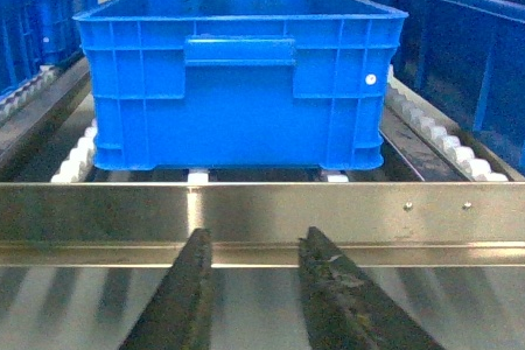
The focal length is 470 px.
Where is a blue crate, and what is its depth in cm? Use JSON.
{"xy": [238, 75], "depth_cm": 46.3}
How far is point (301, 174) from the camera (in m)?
0.527
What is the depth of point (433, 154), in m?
0.504
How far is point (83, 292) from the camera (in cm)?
80.1
